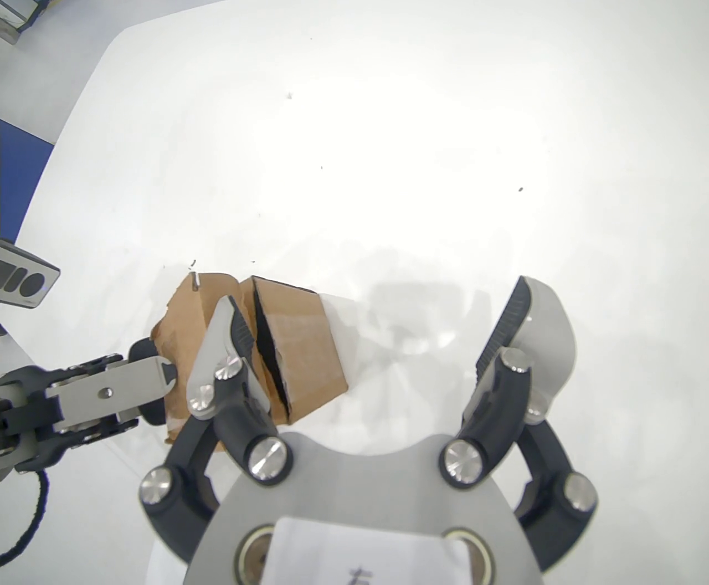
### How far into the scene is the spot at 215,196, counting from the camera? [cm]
28.5

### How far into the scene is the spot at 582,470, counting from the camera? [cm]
15.4

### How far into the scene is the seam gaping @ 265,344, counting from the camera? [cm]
14.3

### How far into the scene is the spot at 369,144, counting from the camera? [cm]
24.2

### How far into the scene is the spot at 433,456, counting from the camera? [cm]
6.0

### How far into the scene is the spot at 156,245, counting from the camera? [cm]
29.7

